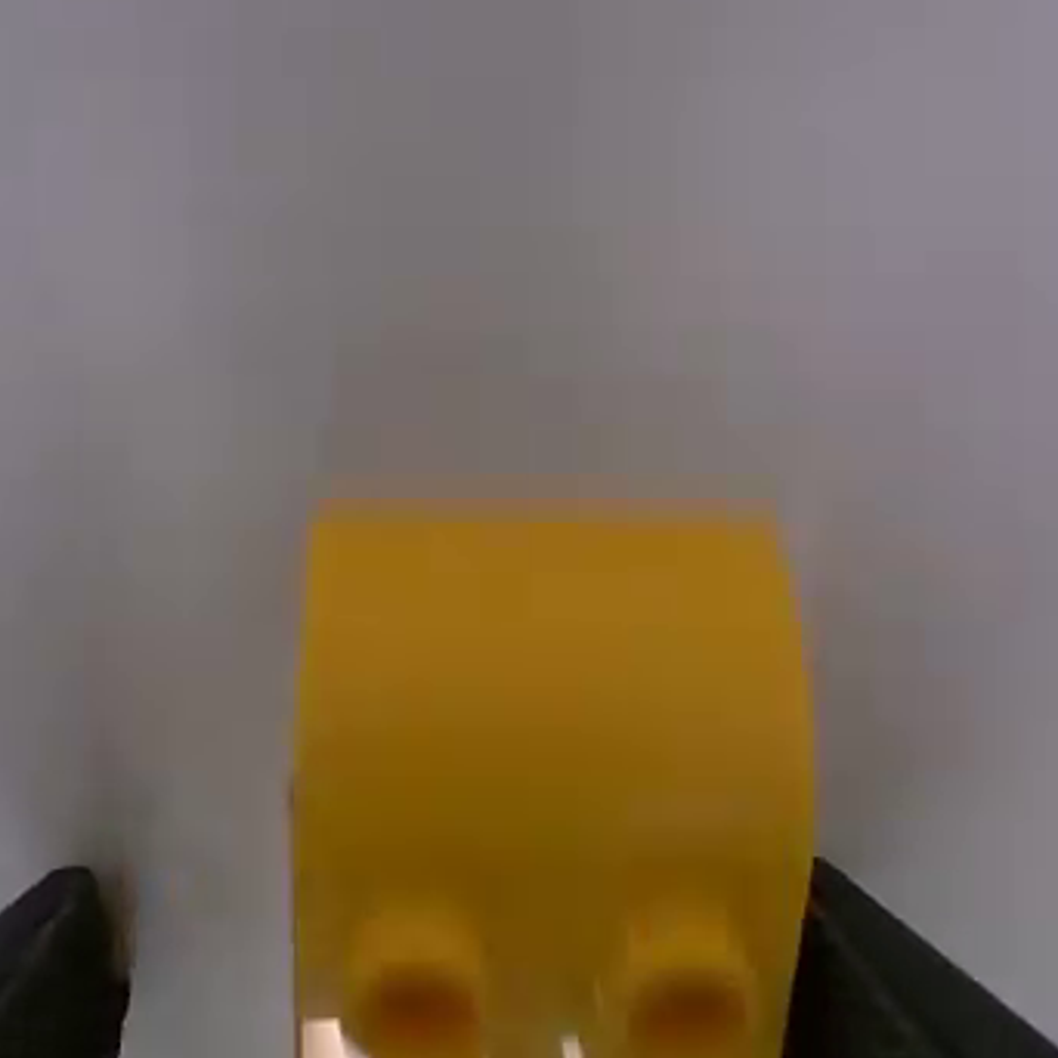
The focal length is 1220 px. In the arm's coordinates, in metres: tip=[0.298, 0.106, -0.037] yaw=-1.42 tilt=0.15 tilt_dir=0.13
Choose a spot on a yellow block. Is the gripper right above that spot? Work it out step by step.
Yellow block: pixel (555, 694)
Spot straight below the gripper: (442, 932)
Gap right in the picture: about 0.006 m
Gap up in the picture: about 0.028 m
Picture right, in the arm's axes = (cos(yaw), sin(yaw)) = (cos(-1.42), sin(-1.42)) = (0.150, -0.989)
Picture up, in the arm's axes = (-sin(yaw), cos(yaw)) = (0.989, 0.150)
Move = gap right * picture right + gap up * picture up = 0.006 * (0.150, -0.989) + 0.028 * (0.989, 0.150) = (0.029, -0.002) m
New position = tip + move = (0.298, 0.106) + (0.029, -0.002) = (0.327, 0.104) m
Length of the move = sqrt(0.029^2 + (-0.002)^2) = 0.029 m
Lined up (within 0.02 m)? 0.029 >= 0.02, so no
